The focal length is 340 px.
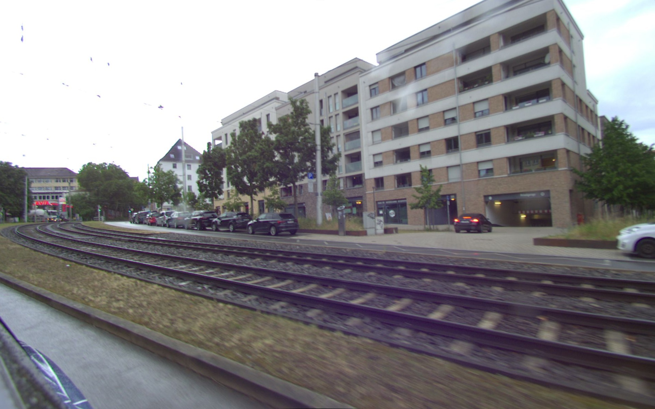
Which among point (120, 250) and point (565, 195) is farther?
point (565, 195)

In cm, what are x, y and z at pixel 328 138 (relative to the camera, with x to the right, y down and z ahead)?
(45, -459, 2496)

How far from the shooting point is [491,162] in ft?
106

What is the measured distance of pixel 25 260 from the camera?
9710 millimetres

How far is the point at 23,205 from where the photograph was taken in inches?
3032

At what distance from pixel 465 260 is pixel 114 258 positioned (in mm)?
11000

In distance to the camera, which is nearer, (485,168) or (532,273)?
(532,273)

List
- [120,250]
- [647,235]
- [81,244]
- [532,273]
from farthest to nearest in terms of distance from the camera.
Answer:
[81,244], [120,250], [647,235], [532,273]

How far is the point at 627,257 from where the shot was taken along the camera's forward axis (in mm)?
10515

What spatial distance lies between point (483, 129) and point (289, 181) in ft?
67.7

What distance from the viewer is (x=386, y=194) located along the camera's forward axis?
41.0m

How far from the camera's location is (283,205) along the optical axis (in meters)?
45.6

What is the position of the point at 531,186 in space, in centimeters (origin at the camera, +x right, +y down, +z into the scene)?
(1826, -140, 2970)

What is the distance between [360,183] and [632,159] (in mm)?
27914

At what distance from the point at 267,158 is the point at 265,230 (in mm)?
7435

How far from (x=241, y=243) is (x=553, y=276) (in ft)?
38.3

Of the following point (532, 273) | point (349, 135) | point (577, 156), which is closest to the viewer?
point (532, 273)

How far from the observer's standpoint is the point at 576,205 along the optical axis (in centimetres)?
2931

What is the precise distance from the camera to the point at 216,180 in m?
35.0

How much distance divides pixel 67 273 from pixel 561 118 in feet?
111

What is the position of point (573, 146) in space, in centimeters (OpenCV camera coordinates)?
(2217, -492, 3009)

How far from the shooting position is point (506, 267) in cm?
849

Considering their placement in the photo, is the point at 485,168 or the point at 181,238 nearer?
the point at 181,238
